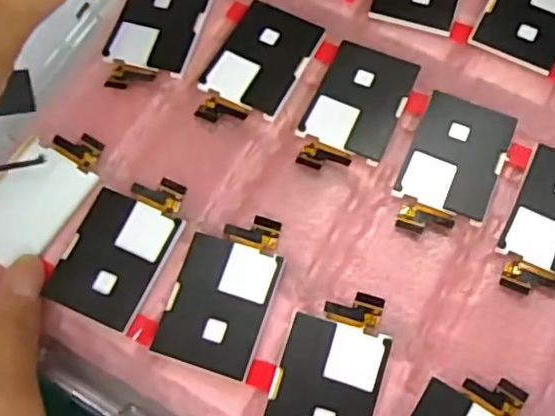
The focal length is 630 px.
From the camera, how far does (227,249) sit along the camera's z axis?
0.762 feet

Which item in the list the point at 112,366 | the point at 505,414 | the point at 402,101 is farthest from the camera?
the point at 402,101

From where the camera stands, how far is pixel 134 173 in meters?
0.247

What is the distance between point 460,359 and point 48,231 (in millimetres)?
158

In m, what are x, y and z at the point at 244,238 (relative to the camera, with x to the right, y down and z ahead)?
(-0.012, 0.011, 0.235)

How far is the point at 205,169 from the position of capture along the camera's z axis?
9.76 inches

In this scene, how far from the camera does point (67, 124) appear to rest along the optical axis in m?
0.253

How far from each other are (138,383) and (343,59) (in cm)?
14.9

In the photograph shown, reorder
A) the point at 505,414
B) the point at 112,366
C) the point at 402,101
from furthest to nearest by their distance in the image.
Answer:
the point at 402,101, the point at 112,366, the point at 505,414

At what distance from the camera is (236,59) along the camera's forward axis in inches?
10.26

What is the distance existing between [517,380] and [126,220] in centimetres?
15.1

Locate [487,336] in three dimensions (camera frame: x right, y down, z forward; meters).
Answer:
(0.074, 0.045, 0.221)

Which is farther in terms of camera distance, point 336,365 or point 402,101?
point 402,101

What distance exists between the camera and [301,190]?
0.799ft

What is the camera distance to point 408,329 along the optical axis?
0.221 metres

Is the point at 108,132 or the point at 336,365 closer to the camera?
the point at 336,365

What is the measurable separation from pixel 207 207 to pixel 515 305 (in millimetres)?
118

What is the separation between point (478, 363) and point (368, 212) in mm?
67

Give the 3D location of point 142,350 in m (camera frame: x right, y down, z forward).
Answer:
(-0.048, 0.051, 0.228)

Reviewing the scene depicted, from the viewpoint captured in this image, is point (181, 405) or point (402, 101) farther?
point (402, 101)

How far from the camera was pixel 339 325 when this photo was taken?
22.1 centimetres

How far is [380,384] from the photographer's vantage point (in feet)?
0.711

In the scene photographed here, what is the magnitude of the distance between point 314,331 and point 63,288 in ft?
0.301
